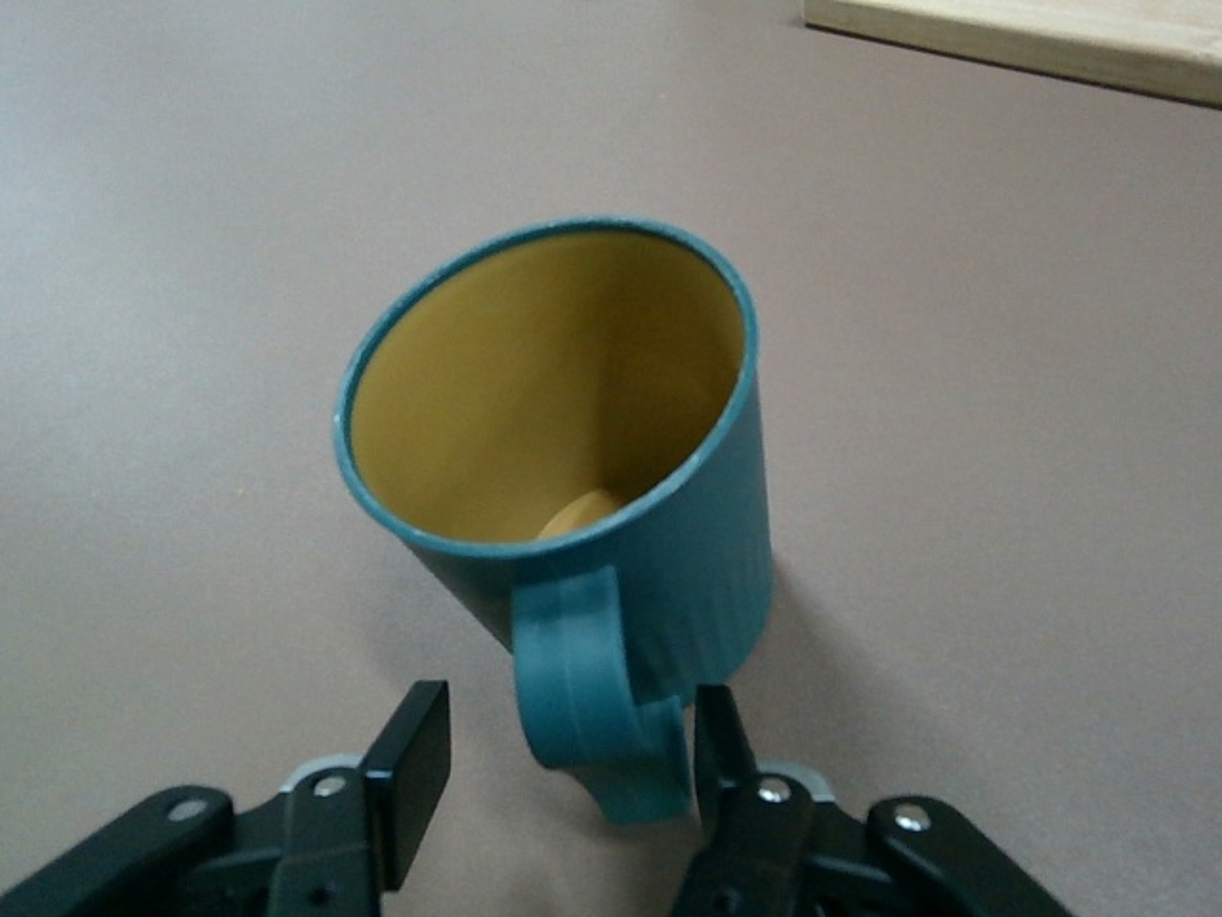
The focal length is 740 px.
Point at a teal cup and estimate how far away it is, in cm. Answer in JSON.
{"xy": [548, 409], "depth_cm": 20.2}
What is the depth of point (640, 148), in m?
0.348
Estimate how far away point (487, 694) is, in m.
0.206
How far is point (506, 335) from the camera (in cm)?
17.8
